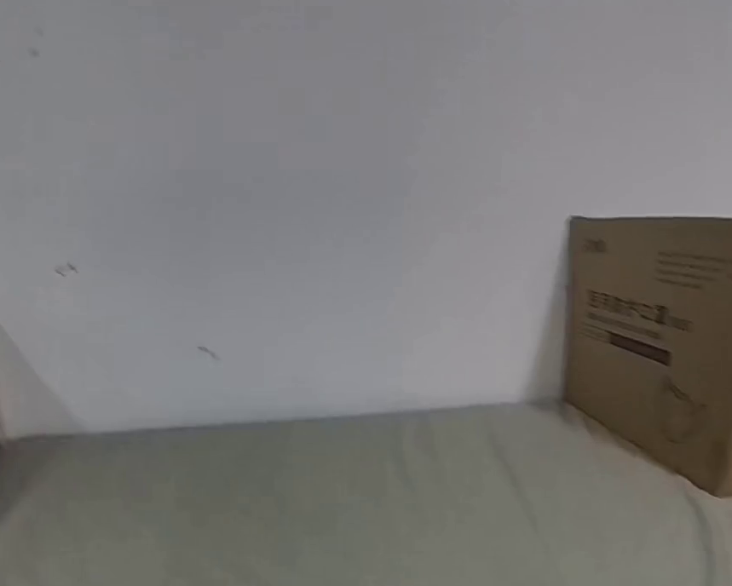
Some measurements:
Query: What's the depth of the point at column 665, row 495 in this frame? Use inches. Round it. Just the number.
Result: 27
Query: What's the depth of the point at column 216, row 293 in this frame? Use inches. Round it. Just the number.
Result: 43
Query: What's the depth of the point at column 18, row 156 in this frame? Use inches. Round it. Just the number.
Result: 38
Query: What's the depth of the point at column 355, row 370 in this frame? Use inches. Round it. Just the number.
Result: 46
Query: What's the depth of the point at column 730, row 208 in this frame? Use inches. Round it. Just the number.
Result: 52
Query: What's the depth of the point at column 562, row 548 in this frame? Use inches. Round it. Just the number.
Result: 22
